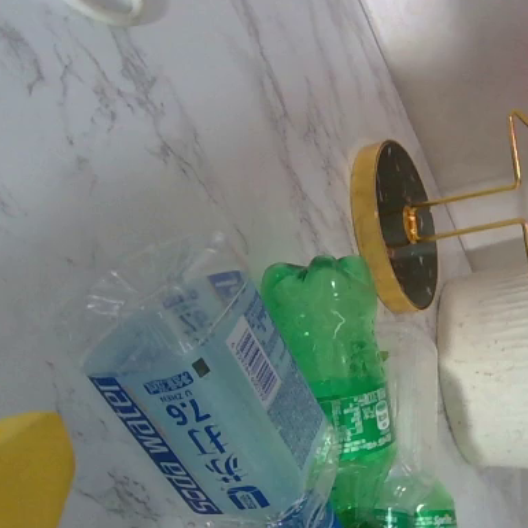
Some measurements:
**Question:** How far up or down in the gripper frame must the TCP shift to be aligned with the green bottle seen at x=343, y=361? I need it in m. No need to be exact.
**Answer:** 0.09 m down

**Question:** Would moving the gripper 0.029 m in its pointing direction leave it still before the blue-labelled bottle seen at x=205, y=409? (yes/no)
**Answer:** yes

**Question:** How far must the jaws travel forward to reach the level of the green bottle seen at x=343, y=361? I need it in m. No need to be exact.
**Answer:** about 0.14 m

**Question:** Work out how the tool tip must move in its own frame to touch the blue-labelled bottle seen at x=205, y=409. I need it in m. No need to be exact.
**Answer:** 0.04 m left, then 0.05 m down, then 0.06 m forward

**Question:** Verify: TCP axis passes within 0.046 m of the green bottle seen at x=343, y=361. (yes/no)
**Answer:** no

